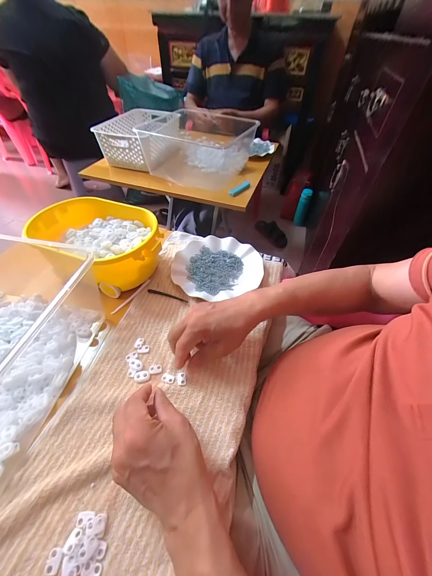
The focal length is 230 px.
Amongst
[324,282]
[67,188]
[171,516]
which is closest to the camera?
[171,516]

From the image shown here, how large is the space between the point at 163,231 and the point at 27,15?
111.9 centimetres

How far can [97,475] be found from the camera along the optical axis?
0.269 m

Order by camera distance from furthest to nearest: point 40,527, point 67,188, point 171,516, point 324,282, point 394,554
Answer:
point 67,188, point 324,282, point 40,527, point 171,516, point 394,554

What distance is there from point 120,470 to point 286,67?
1.833 m

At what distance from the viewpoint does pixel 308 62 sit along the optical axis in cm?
135.7

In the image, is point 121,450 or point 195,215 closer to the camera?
point 121,450

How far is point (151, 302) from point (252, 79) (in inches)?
55.45

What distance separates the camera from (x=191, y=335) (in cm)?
29.6

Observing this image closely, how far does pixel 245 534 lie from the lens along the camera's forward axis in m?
0.268

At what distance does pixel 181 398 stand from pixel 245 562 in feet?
0.597

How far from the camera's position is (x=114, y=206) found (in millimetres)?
481

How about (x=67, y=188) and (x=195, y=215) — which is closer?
(x=195, y=215)

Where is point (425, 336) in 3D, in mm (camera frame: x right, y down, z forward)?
(200, 46, 221)

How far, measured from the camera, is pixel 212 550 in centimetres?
18.9

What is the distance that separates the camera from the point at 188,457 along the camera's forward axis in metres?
0.221

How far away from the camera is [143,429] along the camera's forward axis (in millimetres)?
220

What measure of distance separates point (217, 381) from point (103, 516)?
0.188m

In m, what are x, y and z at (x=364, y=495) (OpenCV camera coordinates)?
(0.118, 0.165, 0.183)

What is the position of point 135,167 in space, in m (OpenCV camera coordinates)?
(-0.281, -0.419, 0.804)

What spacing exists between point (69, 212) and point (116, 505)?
494 mm

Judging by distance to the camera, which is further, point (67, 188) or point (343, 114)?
point (67, 188)

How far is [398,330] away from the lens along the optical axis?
253mm
